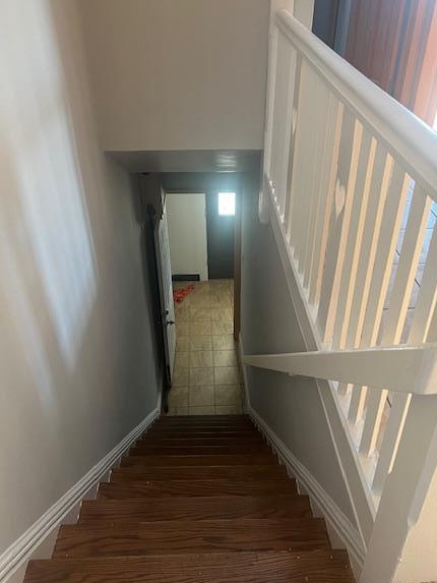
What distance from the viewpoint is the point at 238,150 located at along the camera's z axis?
8.16ft

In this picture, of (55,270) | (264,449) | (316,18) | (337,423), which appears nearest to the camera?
(337,423)

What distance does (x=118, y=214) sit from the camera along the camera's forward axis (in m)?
2.85

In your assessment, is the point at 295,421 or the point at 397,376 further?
the point at 295,421

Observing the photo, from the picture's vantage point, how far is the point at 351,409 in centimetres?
124

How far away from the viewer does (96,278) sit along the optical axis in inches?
89.0

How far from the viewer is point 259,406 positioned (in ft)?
11.7

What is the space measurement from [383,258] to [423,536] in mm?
537

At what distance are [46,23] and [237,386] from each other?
391cm

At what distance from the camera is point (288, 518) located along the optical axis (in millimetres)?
1647

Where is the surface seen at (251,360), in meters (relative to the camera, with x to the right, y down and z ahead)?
(0.24, 0.50, 3.23)

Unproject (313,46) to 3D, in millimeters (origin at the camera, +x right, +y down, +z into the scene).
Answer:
(273, -702, 1296)

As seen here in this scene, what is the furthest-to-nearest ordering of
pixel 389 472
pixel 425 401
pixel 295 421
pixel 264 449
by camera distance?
pixel 264 449
pixel 295 421
pixel 389 472
pixel 425 401

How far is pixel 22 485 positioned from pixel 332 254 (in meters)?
1.14

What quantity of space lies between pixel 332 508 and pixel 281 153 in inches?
58.6

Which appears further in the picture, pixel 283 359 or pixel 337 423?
pixel 283 359

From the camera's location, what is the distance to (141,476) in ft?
7.31

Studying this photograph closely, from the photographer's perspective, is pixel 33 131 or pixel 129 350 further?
pixel 129 350

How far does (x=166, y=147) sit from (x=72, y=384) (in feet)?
4.43

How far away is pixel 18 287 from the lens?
1330 mm

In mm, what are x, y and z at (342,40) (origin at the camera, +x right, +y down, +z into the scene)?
(1054, -2126, 3828)

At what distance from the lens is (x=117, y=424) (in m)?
2.68

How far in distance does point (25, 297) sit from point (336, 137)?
1.02m
